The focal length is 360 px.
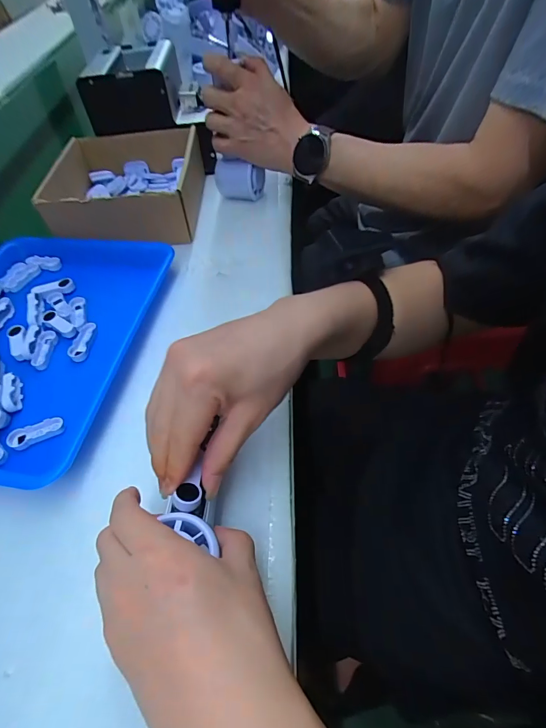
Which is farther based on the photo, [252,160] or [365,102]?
[365,102]

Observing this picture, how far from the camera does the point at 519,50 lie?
13.96 inches

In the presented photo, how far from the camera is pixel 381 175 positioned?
18.09 inches

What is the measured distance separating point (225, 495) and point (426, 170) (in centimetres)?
40.7

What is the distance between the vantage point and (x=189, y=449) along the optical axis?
0.747ft

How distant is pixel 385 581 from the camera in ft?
1.306

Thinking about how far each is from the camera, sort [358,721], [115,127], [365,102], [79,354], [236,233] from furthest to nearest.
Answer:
[365,102], [358,721], [115,127], [236,233], [79,354]

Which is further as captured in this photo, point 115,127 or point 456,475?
point 115,127

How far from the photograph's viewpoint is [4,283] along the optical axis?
1.562 ft

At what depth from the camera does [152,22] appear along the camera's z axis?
100.5 centimetres

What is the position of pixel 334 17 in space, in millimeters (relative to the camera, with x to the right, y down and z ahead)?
(79, -456, 555)

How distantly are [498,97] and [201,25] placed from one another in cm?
81.3

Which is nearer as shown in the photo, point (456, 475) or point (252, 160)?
point (456, 475)

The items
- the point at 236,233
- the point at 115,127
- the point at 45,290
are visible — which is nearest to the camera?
the point at 45,290

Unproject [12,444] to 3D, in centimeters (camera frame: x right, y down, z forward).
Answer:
(-24.4, 7.7, 32.0)

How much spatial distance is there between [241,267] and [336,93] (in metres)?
0.794

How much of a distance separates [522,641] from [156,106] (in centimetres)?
76.4

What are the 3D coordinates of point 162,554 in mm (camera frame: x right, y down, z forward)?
(-57, 100, 174)

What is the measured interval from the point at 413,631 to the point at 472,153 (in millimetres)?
496

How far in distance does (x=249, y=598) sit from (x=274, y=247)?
0.430 meters

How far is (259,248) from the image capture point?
50.8 centimetres

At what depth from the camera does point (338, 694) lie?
693 mm

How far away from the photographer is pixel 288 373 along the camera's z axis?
250mm
